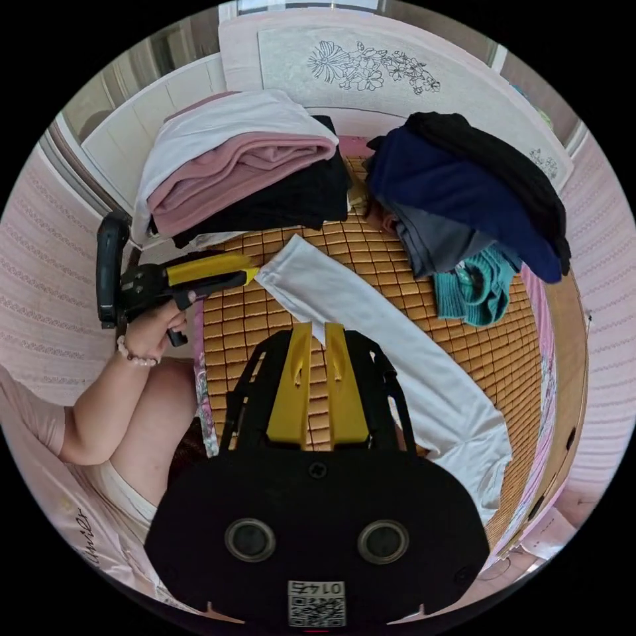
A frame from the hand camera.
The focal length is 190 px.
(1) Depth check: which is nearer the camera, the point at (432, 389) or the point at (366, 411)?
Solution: point at (366, 411)
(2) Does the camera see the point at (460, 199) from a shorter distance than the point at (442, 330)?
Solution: Yes.
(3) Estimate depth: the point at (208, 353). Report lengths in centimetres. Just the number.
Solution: 25.9
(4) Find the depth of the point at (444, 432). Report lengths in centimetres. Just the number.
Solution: 22.9
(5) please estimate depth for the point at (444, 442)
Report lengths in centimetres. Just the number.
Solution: 22.5
